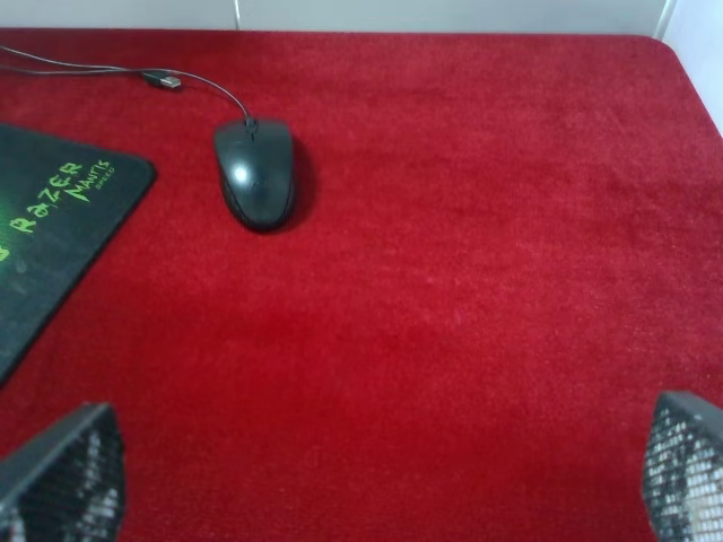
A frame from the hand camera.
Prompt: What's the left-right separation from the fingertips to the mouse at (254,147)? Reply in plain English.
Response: I need to move sideways to line up with the mouse at (254,147), and the move is 2.7 inches left.

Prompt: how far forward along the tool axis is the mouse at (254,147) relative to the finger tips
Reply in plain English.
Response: Projected onto the approach axis, the distance from the fingertips to the mouse at (254,147) comes to 15.1 inches.

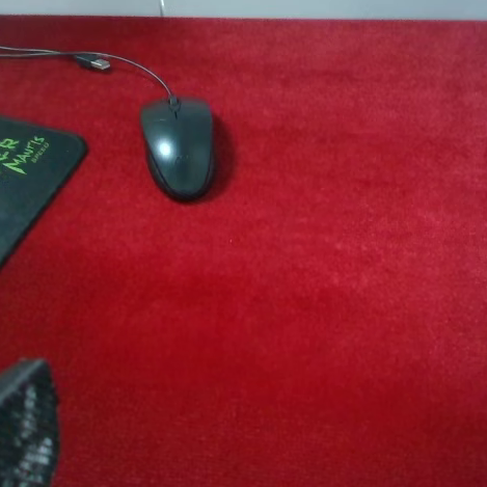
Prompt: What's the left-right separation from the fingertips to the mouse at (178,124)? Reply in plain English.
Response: I need to move sideways to line up with the mouse at (178,124), and the move is 2.7 inches left.

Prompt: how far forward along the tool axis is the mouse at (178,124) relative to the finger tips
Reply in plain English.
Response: Projected onto the approach axis, the distance from the fingertips to the mouse at (178,124) comes to 15.2 inches.

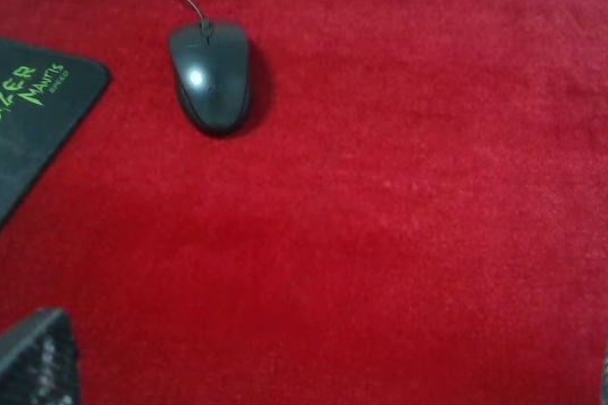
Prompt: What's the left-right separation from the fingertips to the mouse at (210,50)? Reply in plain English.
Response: I need to move sideways to line up with the mouse at (210,50), and the move is 2.7 inches left.

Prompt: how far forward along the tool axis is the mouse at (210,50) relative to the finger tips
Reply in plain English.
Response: Projected onto the approach axis, the distance from the fingertips to the mouse at (210,50) comes to 15.1 inches.

